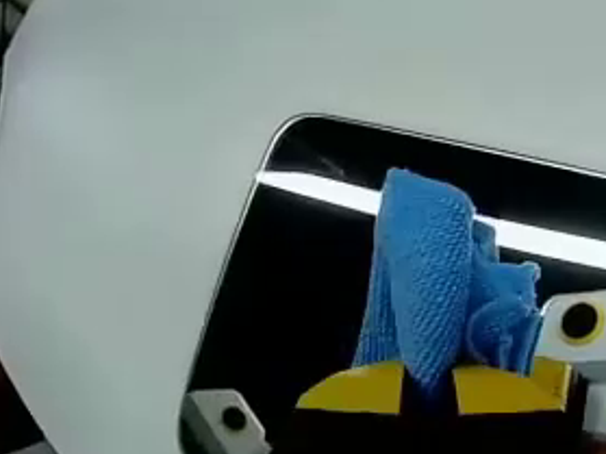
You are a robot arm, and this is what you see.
Work out how far pixel (x=81, y=66) is from the camera's viewpoint. Give it in meters.
0.322 meters.

Camera-to-pixel (x=209, y=122) range, in meters?
0.215 meters.

Is the blue cleaning cloth seen at (x=433, y=272) or pixel (x=326, y=172) the nearer one?
The blue cleaning cloth seen at (x=433, y=272).

Find the depth of pixel (x=163, y=224). Give it in meters.
0.216 meters.

Camera distance of pixel (x=96, y=372), in meters?
0.227 meters.

Between pixel (x=285, y=127) and the blue cleaning cloth seen at (x=433, y=272), what's the distance, in meters?
0.106 meters.

